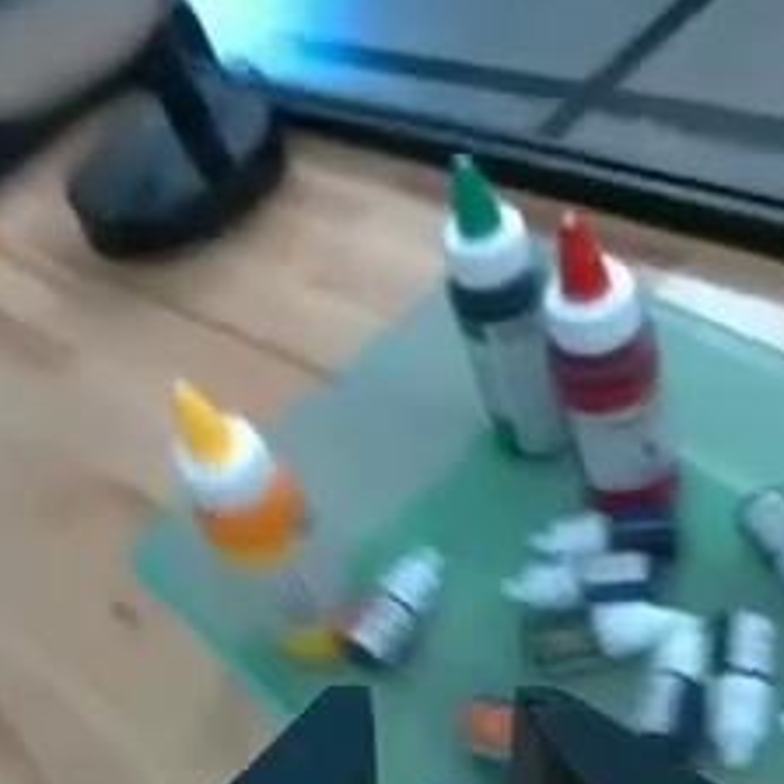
**Which direction, right or left, should a viewer glance to move from the red-capped bottle near 607,362 over to the yellow bottle near 257,512 in this picture?
A) left
B) right**
A) left

**When a scanner sweeps this picture from top to bottom, does it reach the yellow bottle near 257,512 earlier than the red-capped bottle near 607,362?
A) yes
B) no**
B) no

**If the image is cropped to the columns between its right edge and the yellow bottle near 257,512's center, is the red-capped bottle near 607,362's center inside the crop?
A) no
B) yes**
B) yes

